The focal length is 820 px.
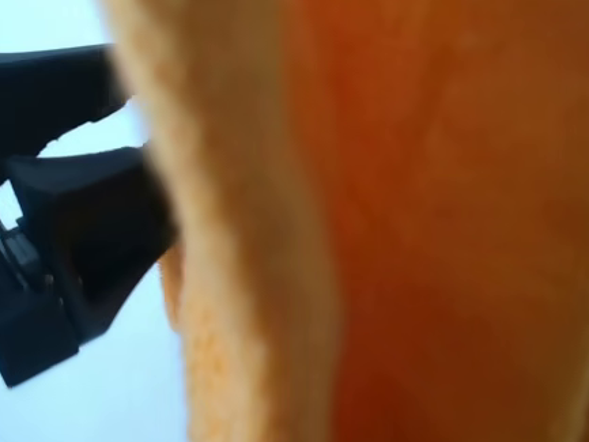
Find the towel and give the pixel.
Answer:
[450,215]

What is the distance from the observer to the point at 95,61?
1.048 ft

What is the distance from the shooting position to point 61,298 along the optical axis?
0.22 m

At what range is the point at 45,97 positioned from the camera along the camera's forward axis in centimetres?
30.9

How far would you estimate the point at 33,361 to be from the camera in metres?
0.21

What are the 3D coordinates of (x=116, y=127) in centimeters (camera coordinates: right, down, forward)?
(-7.5, -3.9, 34.1)

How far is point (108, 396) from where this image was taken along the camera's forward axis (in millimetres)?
449

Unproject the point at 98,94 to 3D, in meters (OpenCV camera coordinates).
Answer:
(-0.077, -0.050, 0.322)

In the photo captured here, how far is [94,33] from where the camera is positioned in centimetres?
32.8

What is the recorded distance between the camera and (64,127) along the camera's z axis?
316mm

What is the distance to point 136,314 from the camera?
1.268 ft

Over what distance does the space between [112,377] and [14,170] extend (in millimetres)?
239

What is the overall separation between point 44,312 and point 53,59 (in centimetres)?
13.1
